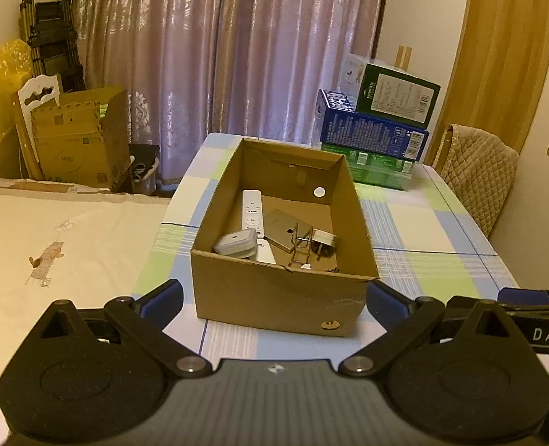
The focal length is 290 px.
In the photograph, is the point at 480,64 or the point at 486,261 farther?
the point at 480,64

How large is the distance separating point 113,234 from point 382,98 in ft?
2.899

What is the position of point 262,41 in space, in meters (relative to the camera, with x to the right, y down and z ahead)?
(-0.070, -1.007, 1.356)

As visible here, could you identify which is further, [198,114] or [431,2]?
[198,114]

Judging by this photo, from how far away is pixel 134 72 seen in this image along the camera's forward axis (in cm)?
140.9

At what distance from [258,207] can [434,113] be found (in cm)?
74.4

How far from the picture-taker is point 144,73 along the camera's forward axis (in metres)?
1.429

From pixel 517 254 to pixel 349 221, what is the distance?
1013mm

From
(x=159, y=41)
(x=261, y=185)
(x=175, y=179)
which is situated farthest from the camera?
(x=175, y=179)

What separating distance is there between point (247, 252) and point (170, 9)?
1557 mm

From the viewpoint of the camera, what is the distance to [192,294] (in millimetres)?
407

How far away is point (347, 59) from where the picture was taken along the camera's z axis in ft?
2.406

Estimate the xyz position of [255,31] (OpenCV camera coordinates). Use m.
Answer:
(-0.108, -1.037, 1.300)

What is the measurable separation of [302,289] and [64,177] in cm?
124.4

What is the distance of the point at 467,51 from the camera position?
65.0 centimetres

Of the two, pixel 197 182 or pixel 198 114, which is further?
pixel 198 114

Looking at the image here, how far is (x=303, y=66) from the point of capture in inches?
56.63

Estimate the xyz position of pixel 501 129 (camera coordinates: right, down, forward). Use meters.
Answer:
(0.891, -0.355, 0.811)

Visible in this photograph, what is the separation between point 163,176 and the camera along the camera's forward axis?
1849 millimetres

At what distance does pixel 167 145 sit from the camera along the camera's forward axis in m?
1.734

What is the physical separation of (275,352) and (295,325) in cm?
4.6

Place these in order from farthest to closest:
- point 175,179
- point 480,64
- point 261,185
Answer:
point 175,179 > point 480,64 > point 261,185

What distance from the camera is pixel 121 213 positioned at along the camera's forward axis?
92.0 cm
